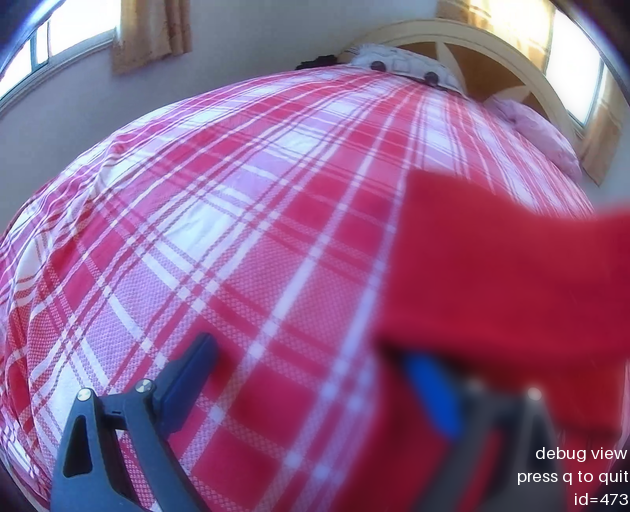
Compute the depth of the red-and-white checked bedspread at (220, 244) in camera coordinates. 0.164 m
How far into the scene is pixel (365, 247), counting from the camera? 0.171 m
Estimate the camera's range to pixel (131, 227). 0.167 m
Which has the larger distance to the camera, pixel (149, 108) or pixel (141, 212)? pixel (149, 108)
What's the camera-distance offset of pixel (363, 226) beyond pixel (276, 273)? 0.030 m
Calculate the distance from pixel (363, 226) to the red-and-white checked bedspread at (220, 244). 0.108 m
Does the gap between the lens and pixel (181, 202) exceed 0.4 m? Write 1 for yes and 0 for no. 0
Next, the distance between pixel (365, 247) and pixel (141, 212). 0.196 m
